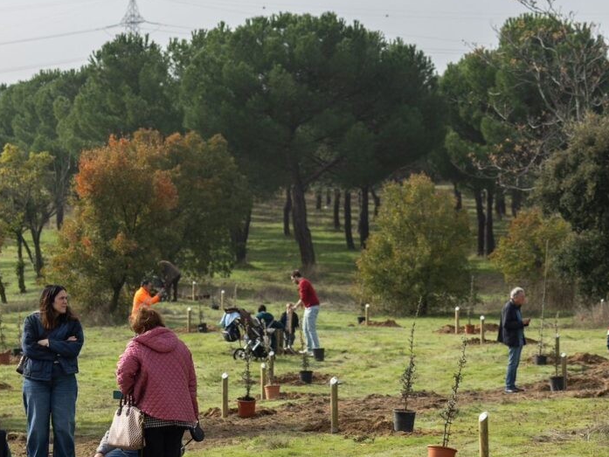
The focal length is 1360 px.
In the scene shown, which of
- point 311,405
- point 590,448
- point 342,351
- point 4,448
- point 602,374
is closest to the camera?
point 4,448

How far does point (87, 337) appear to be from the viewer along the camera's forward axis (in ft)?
118

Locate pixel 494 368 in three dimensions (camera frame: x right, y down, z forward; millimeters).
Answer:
(3714, 2722, 26825)

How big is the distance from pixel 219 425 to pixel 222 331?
16.6 metres

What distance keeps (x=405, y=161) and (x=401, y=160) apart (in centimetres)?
26

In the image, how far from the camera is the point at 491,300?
53978 millimetres

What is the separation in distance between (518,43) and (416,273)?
58.8ft

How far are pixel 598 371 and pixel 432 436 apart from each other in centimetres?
1053

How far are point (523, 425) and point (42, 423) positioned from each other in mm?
7840

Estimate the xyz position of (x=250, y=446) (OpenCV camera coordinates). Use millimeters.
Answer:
(-643, 2572, 16251)

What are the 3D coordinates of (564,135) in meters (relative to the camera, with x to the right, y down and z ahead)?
(10.48, -3.73, 54.99)

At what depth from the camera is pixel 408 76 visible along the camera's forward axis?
6693cm

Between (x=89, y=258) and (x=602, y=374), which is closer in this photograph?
(x=602, y=374)

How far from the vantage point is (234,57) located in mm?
66156

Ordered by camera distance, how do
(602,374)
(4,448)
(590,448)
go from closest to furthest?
(4,448)
(590,448)
(602,374)

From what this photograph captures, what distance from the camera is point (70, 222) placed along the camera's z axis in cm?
4448

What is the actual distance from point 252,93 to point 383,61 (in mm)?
6620

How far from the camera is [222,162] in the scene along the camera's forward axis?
59.5 metres

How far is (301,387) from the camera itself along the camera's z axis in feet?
79.1

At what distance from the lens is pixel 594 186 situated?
4154 cm

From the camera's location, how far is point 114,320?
4276 cm

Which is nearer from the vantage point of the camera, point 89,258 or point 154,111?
point 89,258

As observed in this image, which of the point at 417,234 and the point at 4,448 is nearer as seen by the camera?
the point at 4,448
